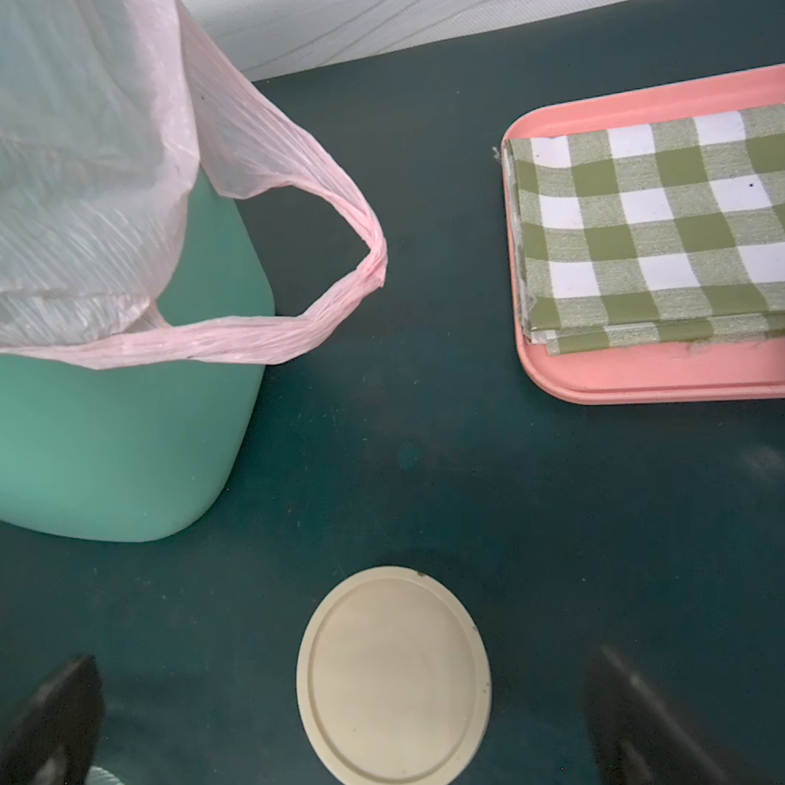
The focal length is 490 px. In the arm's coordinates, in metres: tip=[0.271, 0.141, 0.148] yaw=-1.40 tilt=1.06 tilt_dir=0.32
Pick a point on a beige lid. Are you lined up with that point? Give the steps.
Beige lid: pixel (392, 685)
Going straight down, the gripper lands at: (419, 713)
Offset right in the image ≈ -0.011 m
Offset up in the image ≈ 0.009 m
Image right, in the arm's axes = (cos(yaw), sin(yaw)) = (cos(-1.40), sin(-1.40)) = (0.170, -0.985)
Image up, in the arm's axes = (-sin(yaw), cos(yaw)) = (0.985, 0.170)
Move = offset right × image right + offset up × image up = -0.011 × (0.170, -0.985) + 0.009 × (0.985, 0.170) = (0.007, 0.012) m
New position = tip + move = (0.271, 0.141) + (0.007, 0.012) = (0.278, 0.153) m
Length of the move = √(0.007² + 0.012²) = 0.014 m
Lined up (within 0.02 m)? 0.014 < 0.02, so yes
